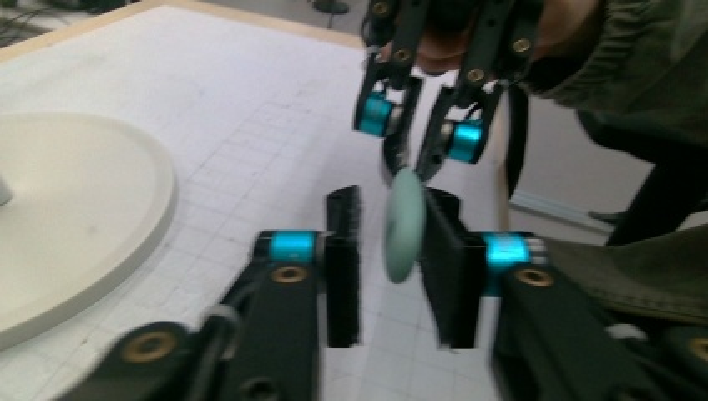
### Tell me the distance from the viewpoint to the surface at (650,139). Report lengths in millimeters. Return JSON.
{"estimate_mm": 321}

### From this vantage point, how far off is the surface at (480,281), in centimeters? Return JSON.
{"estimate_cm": 8}

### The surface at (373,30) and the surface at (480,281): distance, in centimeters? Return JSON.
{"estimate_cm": 12}

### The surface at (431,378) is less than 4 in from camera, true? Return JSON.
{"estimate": false}

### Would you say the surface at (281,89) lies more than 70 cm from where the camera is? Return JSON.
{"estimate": false}

